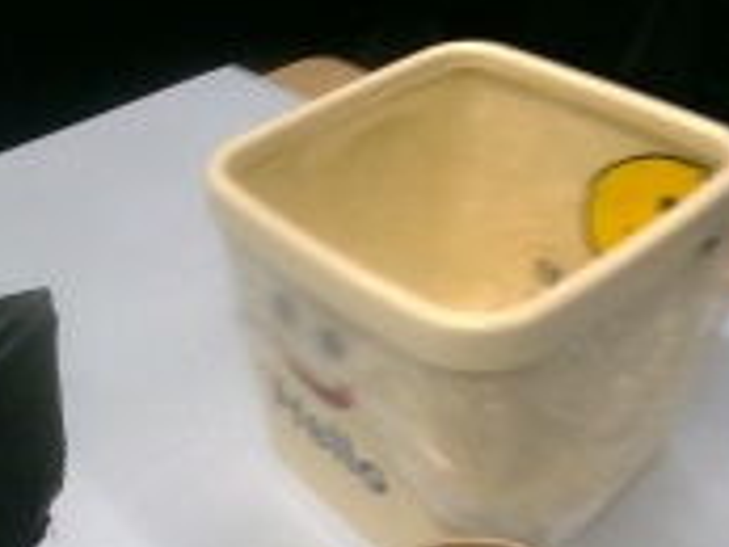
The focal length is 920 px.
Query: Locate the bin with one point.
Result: <474, 279>
